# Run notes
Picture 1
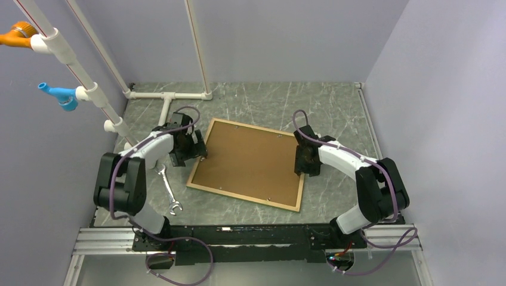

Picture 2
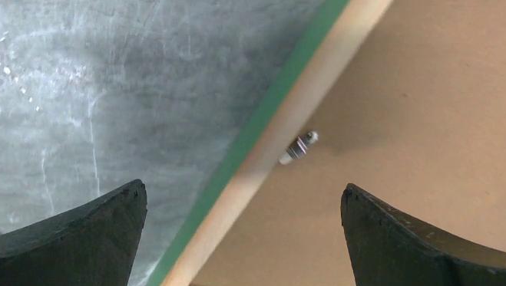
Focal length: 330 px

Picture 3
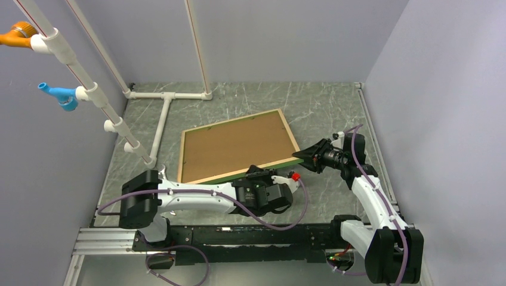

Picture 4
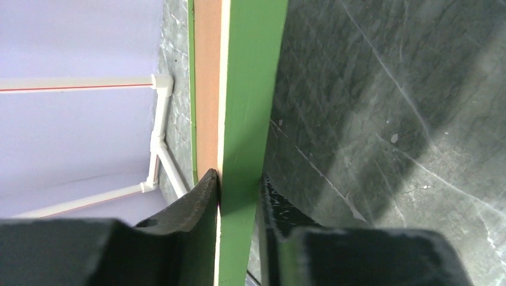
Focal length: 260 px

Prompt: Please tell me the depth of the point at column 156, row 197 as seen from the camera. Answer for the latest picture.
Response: 812mm from the camera.

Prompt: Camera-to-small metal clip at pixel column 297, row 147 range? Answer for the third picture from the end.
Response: About 172mm.

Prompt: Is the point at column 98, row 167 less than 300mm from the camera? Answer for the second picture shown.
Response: Yes

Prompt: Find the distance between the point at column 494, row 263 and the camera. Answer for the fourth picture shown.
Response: The depth is 181mm.

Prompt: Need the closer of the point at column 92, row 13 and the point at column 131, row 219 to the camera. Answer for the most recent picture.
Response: The point at column 92, row 13, it seems.

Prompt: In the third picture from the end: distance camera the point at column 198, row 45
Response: 138mm from the camera.

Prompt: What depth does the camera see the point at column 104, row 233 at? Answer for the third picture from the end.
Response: Approximately 107mm.

